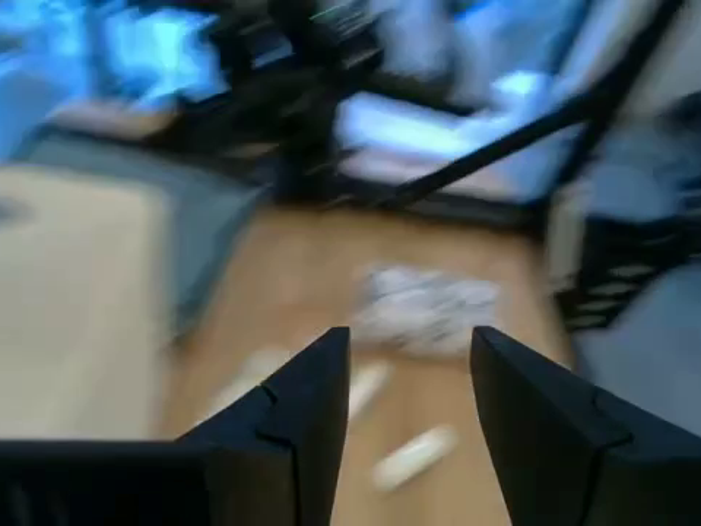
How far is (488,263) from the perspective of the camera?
689 millimetres

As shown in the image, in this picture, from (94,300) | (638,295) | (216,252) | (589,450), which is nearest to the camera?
(589,450)

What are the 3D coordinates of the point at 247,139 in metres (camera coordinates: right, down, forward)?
(-0.105, -0.126, 0.483)

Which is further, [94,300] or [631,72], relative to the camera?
[631,72]

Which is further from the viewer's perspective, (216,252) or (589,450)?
(216,252)

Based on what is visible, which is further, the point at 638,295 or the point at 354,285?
the point at 638,295

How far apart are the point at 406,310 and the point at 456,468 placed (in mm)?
169

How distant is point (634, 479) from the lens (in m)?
0.05

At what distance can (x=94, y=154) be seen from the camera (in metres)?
0.67

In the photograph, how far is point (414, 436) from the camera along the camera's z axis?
47.8cm

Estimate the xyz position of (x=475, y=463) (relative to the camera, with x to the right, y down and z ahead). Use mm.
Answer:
(125, 202, 470)

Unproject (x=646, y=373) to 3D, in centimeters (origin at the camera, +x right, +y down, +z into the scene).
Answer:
(108.7, 40.6, 171.1)

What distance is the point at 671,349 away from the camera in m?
1.82

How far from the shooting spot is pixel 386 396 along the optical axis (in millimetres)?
504

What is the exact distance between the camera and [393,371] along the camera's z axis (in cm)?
52.8

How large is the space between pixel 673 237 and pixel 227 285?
68.0cm

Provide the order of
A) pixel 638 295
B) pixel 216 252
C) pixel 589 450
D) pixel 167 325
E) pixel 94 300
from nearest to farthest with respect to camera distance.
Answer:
1. pixel 589 450
2. pixel 94 300
3. pixel 167 325
4. pixel 216 252
5. pixel 638 295

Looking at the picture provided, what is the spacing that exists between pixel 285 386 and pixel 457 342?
0.48 metres

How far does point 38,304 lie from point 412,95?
72.2 centimetres

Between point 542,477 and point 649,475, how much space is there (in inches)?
0.99

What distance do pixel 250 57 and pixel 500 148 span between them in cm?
35.0

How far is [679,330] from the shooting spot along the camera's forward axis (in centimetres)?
190.8

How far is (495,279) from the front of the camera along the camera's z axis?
66.7cm
